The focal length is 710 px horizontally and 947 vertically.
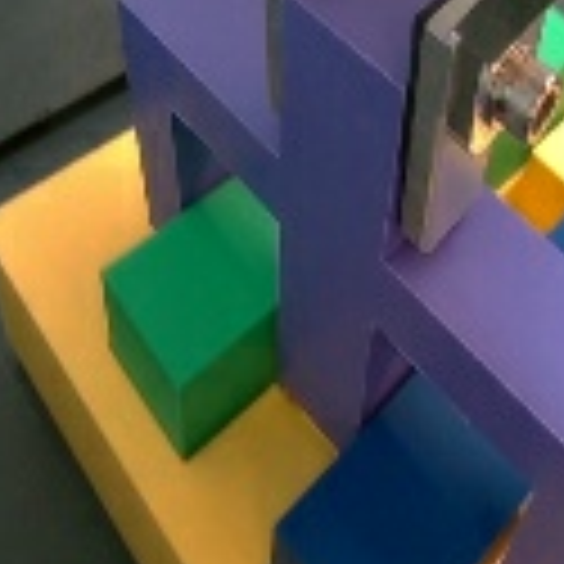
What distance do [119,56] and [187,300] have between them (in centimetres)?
18.9

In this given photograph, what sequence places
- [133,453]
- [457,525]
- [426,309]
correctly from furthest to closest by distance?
[133,453], [457,525], [426,309]

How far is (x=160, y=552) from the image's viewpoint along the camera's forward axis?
20.3cm

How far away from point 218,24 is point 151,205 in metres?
0.06

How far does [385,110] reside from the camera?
0.405ft

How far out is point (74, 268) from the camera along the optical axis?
0.23 meters

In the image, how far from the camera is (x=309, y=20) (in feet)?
0.43

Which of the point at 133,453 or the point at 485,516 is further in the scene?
the point at 133,453

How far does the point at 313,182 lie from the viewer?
15.2 cm

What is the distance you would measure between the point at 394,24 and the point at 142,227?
0.14 metres

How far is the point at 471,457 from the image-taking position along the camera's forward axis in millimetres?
174

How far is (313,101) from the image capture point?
0.457 ft

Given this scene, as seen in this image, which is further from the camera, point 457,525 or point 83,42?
point 83,42

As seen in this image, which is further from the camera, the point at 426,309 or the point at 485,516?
the point at 485,516

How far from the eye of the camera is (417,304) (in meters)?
0.14

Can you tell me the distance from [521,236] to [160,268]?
0.10 metres

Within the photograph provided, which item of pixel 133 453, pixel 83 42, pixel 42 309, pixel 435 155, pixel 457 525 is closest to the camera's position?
pixel 435 155

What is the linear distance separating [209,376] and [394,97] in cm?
8.9

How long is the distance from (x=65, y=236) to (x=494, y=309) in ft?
0.50

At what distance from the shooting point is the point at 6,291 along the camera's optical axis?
24.1 cm

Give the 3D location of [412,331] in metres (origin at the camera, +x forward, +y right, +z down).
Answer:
(0.146, 0.027, 0.008)

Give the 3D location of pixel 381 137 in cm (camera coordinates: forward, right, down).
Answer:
(12.7, 1.8, -2.0)

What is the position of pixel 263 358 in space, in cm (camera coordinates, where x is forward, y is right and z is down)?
(20.5, -0.5, 1.7)
